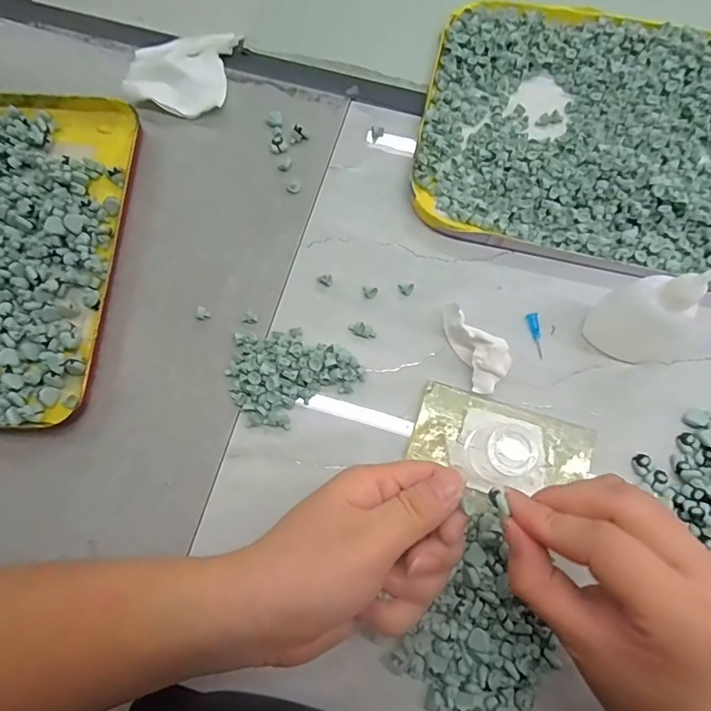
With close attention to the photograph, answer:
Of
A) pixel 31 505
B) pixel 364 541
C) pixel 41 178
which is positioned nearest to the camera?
pixel 364 541

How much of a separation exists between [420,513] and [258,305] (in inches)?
7.14

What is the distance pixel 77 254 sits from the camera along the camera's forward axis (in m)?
0.327

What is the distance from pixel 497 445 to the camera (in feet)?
0.858

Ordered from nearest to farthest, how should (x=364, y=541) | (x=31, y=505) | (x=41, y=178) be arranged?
(x=364, y=541) < (x=31, y=505) < (x=41, y=178)

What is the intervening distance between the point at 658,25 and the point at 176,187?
1.229ft

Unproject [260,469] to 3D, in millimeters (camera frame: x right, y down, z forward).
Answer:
(-59, 71, 306)

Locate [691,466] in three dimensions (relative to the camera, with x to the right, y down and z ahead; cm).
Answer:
(20.0, 6.6, 29.2)

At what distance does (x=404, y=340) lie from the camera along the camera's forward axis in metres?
0.323

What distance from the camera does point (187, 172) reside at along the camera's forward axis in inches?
13.97

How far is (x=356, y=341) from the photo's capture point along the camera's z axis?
12.75 inches

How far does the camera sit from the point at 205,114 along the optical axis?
365 millimetres

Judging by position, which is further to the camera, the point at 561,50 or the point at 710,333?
the point at 561,50

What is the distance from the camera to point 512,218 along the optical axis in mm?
334

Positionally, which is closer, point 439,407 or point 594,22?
point 439,407

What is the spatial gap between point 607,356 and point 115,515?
321mm

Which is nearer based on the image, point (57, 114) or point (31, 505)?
point (31, 505)

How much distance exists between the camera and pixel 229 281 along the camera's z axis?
332 millimetres

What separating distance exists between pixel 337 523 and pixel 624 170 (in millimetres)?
291

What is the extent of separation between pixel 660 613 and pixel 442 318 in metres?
0.196

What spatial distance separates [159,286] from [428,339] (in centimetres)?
18.5

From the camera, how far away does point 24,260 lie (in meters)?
0.330

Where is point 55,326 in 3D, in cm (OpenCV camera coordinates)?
(-19.7, -1.9, 32.2)
